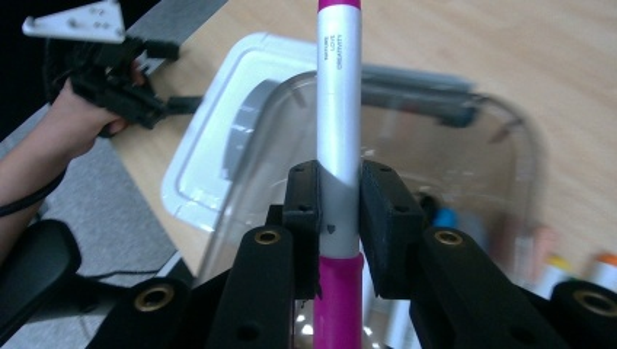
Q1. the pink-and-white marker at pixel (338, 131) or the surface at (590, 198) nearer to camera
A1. Closer: the pink-and-white marker at pixel (338, 131)

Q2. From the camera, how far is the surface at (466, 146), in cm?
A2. 21.7 centimeters from the camera.

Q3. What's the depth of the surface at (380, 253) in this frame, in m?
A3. Around 0.080 meters.

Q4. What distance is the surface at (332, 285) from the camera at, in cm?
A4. About 10.0 centimeters from the camera.

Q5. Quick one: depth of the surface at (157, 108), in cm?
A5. Maybe 34.3 centimeters.

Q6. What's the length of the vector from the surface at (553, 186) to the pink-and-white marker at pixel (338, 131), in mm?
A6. About 264 millimeters apart.

